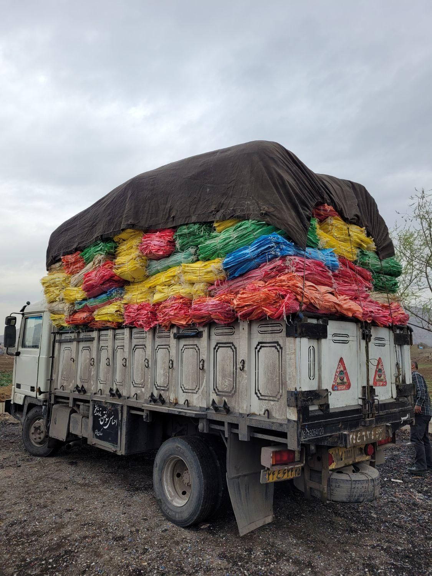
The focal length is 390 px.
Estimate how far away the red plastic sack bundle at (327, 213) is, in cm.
468.8
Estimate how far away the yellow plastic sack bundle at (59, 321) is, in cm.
718.4
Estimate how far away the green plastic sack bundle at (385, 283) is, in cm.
517.6
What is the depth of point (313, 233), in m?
4.34
